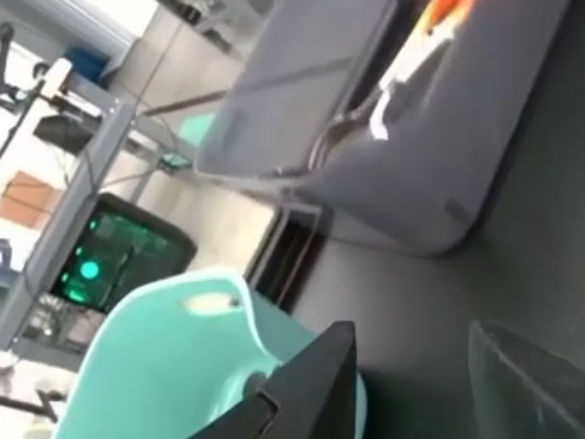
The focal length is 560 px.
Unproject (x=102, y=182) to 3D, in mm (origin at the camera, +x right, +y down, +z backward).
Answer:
(-862, -165, -2690)

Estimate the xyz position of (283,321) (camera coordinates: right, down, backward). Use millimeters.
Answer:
(-3, 39, -215)

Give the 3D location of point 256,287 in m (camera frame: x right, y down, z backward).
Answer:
(-0.020, 0.041, -0.336)

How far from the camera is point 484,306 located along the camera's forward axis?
0.704 ft

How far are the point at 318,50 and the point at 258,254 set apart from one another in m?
0.129

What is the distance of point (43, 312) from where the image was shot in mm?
2667

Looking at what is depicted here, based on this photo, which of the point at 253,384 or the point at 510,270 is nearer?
the point at 510,270

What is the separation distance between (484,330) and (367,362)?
16.3 centimetres

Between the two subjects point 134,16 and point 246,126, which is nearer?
point 246,126

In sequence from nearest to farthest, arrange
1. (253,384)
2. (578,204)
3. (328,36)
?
(578,204) < (253,384) < (328,36)

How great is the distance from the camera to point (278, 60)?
32.7 centimetres

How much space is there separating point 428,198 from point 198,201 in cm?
273.3

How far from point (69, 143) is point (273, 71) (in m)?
2.853

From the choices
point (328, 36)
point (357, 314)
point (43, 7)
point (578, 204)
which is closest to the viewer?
point (578, 204)

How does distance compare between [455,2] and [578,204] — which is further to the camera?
[455,2]

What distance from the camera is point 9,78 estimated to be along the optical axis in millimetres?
2752

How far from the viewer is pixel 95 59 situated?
16.253 ft

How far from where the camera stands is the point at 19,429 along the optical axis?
291.0cm

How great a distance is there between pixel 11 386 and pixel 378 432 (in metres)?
3.138

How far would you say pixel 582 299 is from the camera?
0.599ft

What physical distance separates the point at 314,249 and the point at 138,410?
130 millimetres

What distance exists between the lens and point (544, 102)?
0.791 ft

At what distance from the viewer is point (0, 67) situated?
106.76 inches
